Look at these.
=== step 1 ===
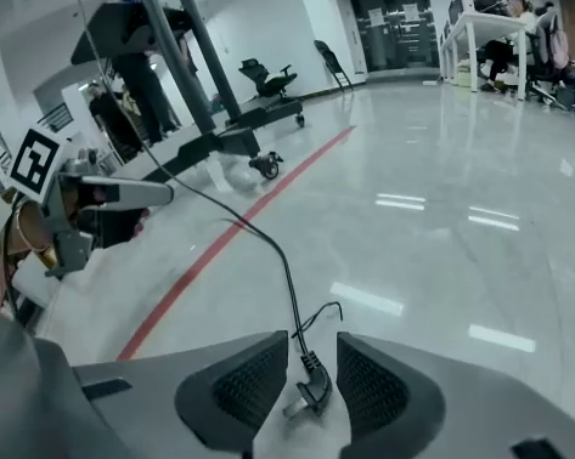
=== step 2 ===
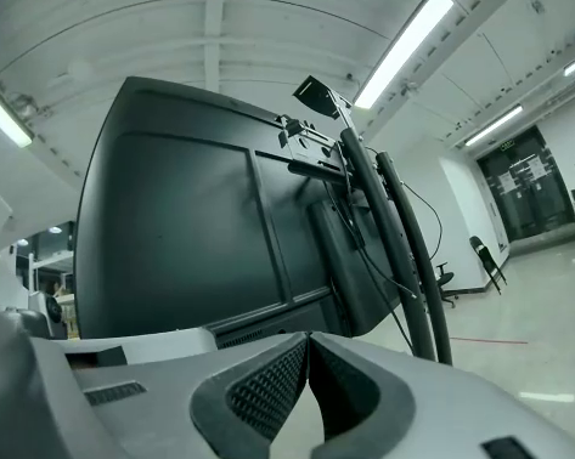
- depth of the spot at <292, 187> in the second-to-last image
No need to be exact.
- 0.35 m.
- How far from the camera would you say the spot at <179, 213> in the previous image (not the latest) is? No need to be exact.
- It's about 0.46 m away.
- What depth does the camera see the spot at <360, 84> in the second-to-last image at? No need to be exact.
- Approximately 3.37 m.
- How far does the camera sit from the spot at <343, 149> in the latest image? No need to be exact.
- Looks like 0.45 m.
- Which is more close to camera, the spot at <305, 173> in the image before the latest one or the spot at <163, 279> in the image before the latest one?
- I'd say the spot at <163, 279> in the image before the latest one.
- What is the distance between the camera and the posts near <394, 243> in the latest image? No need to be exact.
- It's roughly 0.37 m from the lens.
